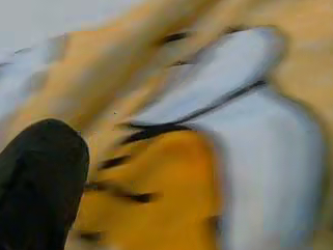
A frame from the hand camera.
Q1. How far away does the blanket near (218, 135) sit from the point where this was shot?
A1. Somewhere near 8.8 inches.

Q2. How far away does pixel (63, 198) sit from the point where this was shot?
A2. Somewhere near 3.6 inches.

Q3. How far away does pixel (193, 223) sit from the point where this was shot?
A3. Somewhere near 7.9 inches.

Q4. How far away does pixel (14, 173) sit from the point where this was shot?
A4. Somewhere near 3.0 inches.

